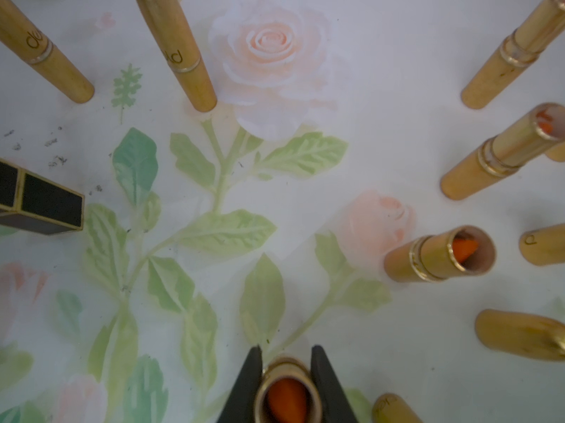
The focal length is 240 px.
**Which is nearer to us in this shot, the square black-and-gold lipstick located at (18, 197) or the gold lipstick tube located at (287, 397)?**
the gold lipstick tube

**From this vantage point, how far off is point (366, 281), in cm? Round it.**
13 cm

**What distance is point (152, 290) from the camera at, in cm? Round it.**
14 cm

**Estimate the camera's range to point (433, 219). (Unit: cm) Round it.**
14 cm

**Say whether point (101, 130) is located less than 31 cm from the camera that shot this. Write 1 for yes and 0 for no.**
1

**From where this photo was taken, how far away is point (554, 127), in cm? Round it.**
9 cm

